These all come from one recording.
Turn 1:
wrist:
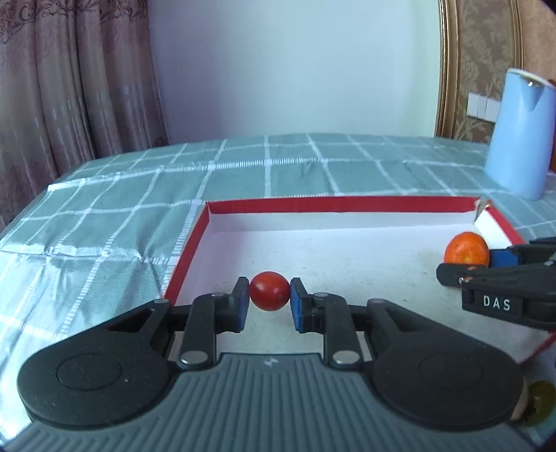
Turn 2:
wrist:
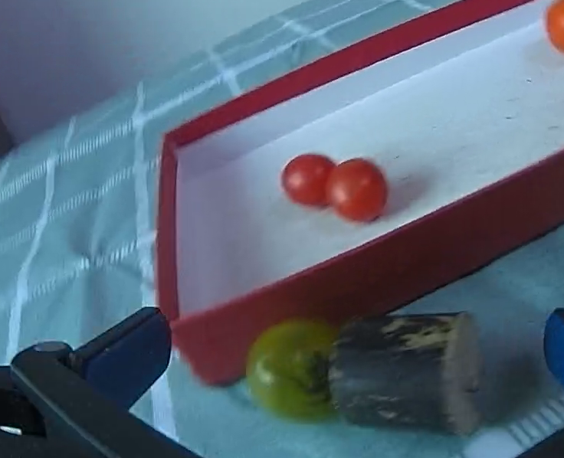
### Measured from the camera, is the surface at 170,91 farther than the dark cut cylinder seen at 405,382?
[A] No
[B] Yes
B

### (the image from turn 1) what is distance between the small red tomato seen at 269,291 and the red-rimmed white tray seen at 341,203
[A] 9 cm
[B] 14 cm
B

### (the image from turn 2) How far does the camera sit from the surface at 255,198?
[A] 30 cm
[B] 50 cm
A

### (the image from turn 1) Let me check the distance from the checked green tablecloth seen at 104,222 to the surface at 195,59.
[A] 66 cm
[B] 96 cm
B

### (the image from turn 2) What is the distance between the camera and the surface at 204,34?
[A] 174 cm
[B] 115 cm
B

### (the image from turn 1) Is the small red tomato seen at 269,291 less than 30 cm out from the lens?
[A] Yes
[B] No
A

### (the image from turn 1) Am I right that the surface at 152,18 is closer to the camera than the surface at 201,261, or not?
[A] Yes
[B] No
B

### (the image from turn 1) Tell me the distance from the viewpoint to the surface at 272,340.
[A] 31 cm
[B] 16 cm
B

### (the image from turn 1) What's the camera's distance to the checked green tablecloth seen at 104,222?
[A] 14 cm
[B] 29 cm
B

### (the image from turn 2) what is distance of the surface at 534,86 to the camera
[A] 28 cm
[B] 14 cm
A

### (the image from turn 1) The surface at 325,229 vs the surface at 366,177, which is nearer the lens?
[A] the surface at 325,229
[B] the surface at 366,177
A

